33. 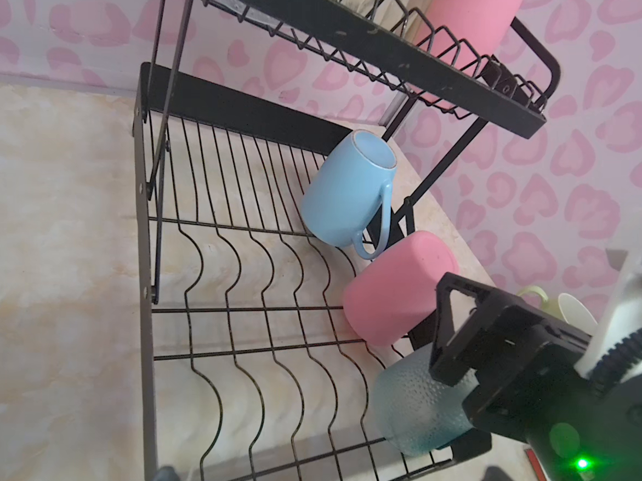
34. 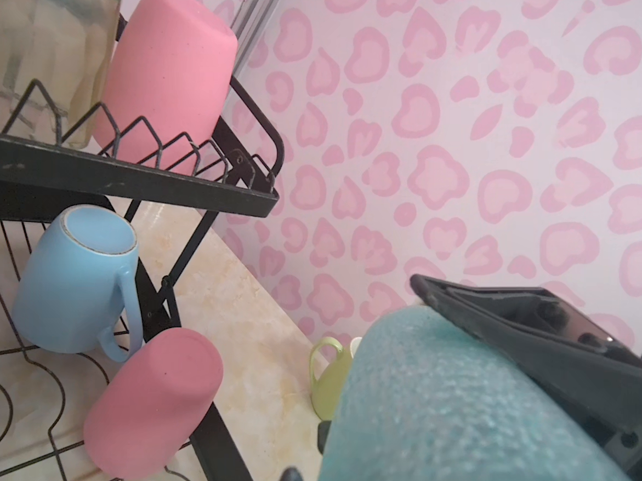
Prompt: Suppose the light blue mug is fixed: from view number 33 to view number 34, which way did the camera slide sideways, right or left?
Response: Right.

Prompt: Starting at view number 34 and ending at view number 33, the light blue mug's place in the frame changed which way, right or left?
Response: Right.

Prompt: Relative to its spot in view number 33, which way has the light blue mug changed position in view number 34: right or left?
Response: Left.

